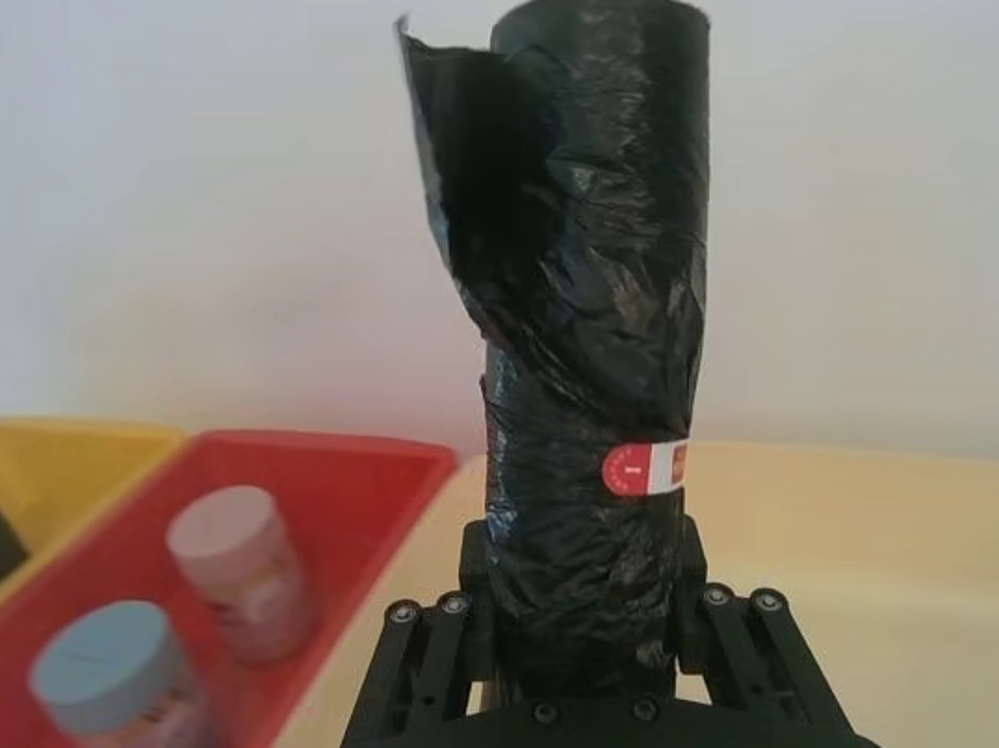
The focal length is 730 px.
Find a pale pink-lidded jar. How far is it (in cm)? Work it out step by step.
Pixel: (231, 546)
Opposite edges: (208, 497), (287, 654)
Size in pixels = √((287 - 208)² + (654 - 497)²) = 176 px
Actual size ≈ 9.1 cm
Depth = focal length × actual size / size in pixels = 730 × 9.1 / 176 = 37.7 cm
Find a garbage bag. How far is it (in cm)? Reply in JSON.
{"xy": [559, 134], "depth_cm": 11.0}
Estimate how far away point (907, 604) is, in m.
0.359
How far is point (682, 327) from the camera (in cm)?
12.2
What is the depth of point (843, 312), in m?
0.386
